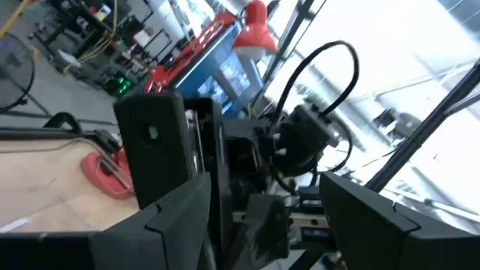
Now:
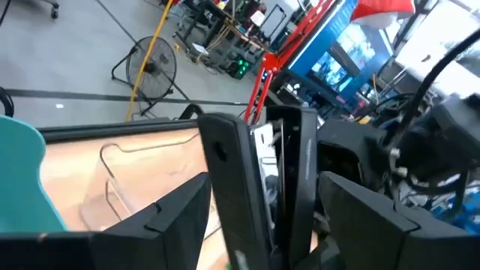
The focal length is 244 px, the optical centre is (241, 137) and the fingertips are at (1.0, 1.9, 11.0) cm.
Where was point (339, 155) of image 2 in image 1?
[235, 148]
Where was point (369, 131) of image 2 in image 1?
[256, 123]
